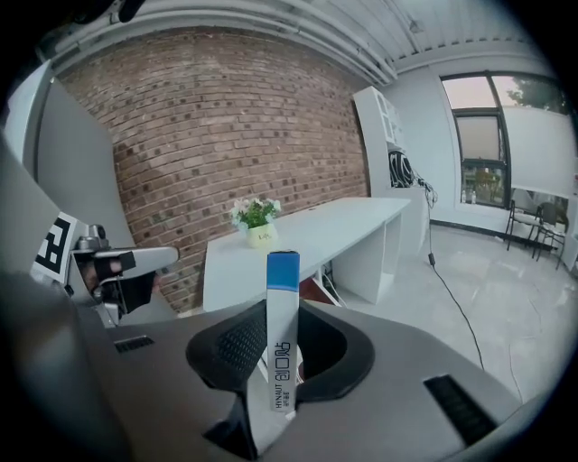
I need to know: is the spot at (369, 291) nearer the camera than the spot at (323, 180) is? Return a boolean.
true

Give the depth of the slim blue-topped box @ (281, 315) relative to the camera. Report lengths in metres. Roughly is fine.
0.09

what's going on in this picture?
a gripper is holding a slim box in a bright room with a brick wall, a white counter and a pot of flowers.

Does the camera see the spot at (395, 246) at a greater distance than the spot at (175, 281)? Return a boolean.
true

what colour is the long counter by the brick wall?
it's white.

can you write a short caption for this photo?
a wide-angle gripper view of a slim box held up in a room with a brick wall.

